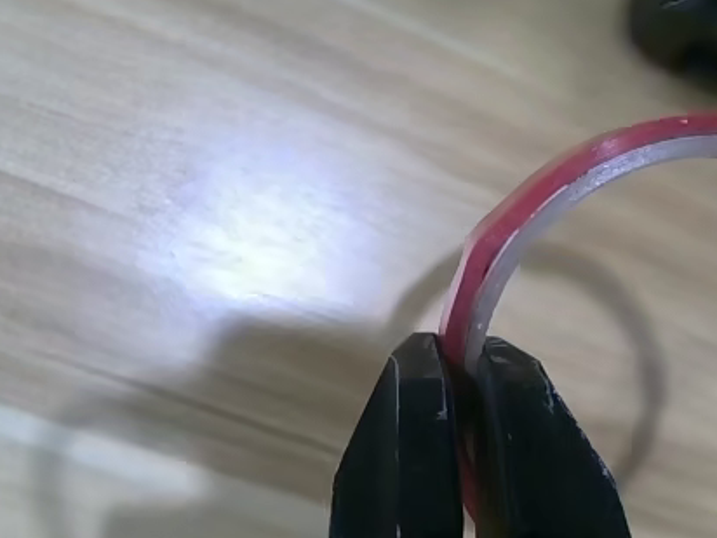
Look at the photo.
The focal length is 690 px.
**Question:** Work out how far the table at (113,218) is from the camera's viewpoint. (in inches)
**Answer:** 7.8

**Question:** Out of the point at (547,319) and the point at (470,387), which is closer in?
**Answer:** point at (470,387)

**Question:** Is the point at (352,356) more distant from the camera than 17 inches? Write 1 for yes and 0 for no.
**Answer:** 0

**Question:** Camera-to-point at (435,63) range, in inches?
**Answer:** 8.5

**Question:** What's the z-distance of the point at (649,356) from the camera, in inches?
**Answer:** 8.8

